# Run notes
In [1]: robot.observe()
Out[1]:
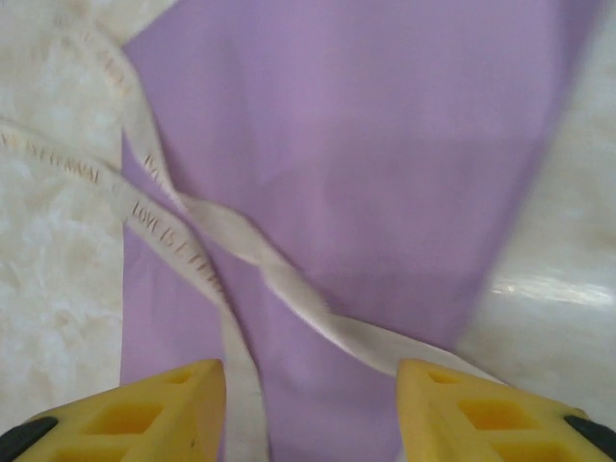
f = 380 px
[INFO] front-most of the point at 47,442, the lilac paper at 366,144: The point at 47,442.
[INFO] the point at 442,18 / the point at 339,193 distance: 9.6 cm.
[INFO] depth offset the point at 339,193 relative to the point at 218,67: -3.4 cm.
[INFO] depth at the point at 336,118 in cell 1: 19.8 cm.
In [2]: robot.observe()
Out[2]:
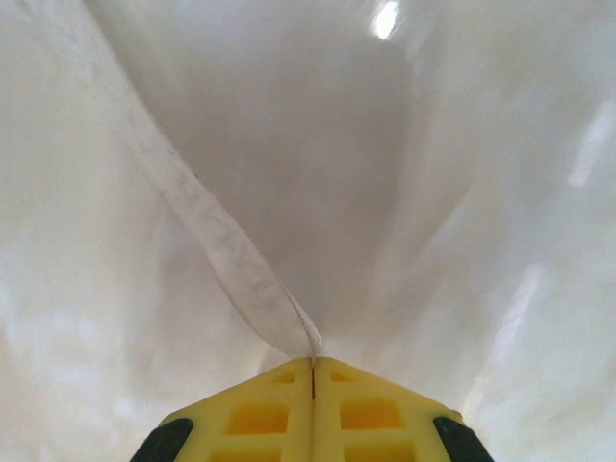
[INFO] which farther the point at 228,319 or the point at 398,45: The point at 228,319.
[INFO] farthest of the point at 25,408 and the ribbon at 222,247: The point at 25,408.
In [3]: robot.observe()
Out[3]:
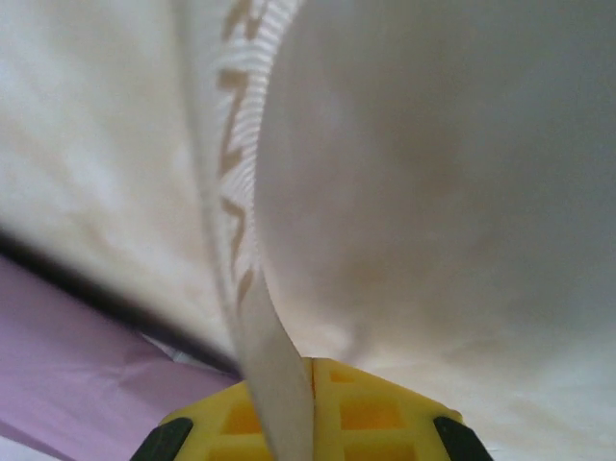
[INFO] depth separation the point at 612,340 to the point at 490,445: 6.1 cm.
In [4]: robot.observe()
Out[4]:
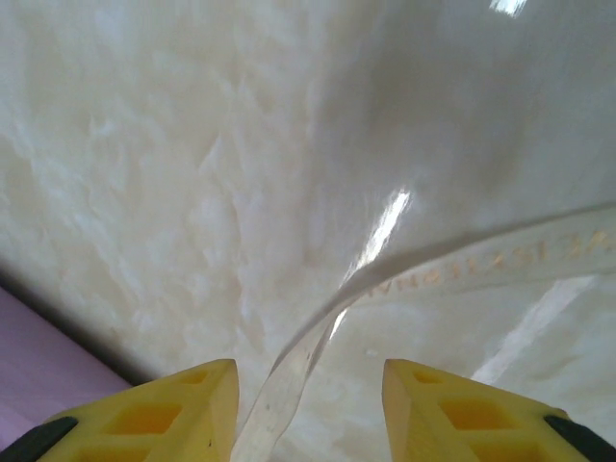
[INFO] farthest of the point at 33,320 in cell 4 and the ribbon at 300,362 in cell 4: The point at 33,320 in cell 4.
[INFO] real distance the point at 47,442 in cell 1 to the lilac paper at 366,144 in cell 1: 17.2 cm.
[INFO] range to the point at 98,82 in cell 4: 18.2 cm.
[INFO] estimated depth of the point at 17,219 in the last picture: 24.7 cm.
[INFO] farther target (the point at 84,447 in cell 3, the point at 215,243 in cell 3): The point at 84,447 in cell 3.
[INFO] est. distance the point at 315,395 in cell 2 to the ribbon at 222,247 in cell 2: 4.4 cm.
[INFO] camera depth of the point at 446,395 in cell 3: 10.9 cm.
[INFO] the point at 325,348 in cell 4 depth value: 20.2 cm.
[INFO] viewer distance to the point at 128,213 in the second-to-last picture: 10.3 cm.
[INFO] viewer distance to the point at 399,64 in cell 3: 4.3 cm.
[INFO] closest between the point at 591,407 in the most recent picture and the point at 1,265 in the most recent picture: The point at 591,407 in the most recent picture.
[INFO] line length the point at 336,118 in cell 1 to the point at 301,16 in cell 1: 5.9 cm.
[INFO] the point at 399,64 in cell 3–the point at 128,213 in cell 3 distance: 8.5 cm.
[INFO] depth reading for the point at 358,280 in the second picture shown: 9.9 cm.
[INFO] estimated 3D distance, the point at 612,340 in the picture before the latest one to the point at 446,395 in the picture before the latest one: 5.5 cm.
